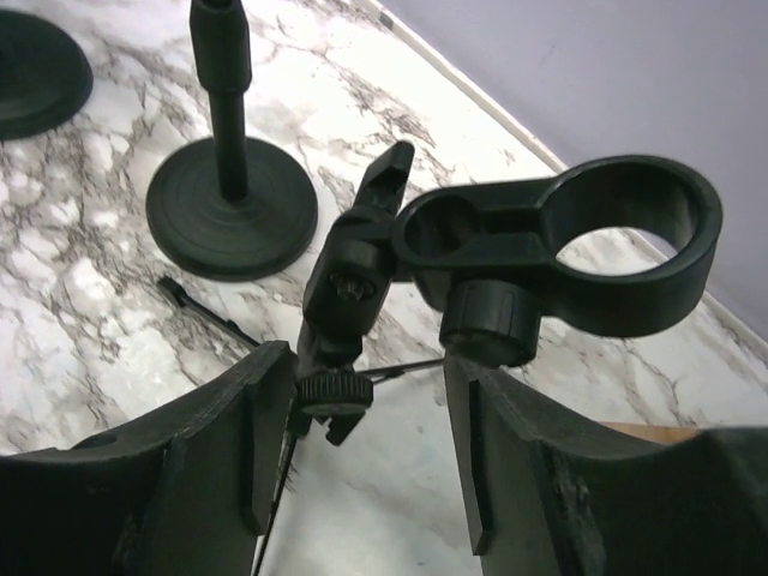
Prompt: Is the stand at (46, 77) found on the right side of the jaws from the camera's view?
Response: Nope.

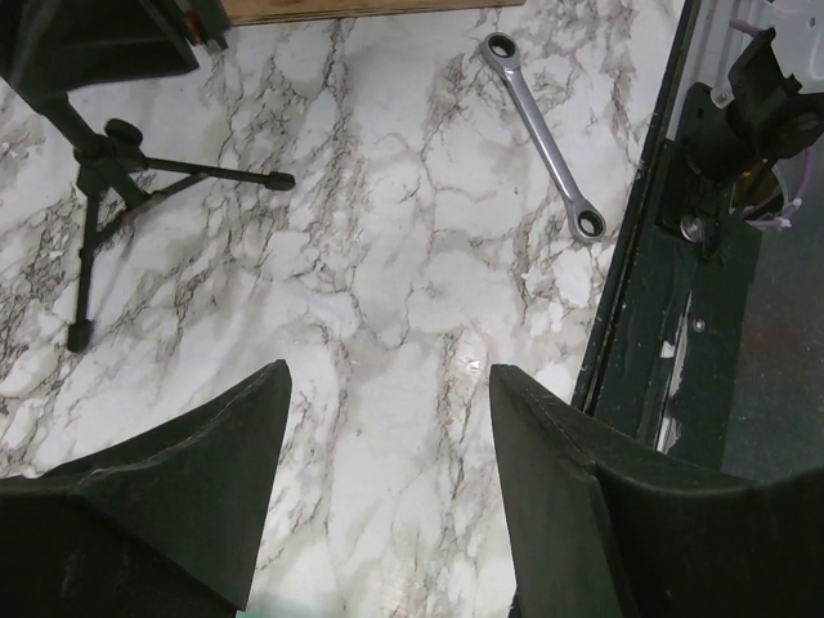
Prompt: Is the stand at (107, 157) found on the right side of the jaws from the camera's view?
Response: Nope.

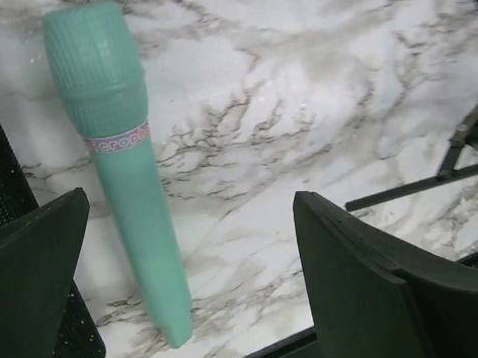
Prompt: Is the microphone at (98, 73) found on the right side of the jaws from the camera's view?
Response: Nope.

